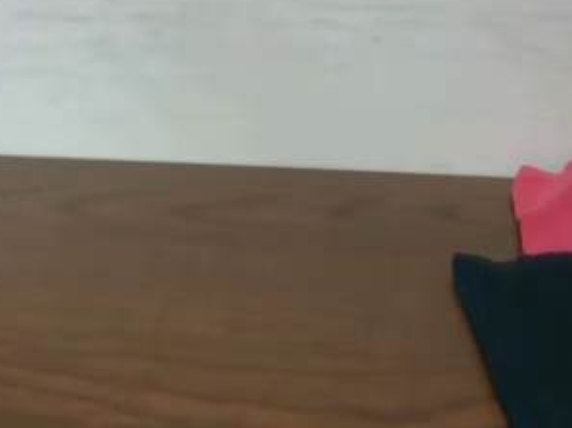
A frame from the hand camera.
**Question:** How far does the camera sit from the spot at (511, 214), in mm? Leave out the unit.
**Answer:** 524

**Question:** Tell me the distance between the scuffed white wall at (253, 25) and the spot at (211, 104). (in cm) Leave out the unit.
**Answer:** 8.2

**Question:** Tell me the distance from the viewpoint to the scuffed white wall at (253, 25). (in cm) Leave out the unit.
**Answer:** 54.4

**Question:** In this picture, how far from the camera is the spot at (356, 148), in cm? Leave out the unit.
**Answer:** 57.9

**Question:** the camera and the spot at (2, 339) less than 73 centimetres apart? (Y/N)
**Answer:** Y

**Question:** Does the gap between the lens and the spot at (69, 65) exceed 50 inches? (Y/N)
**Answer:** N

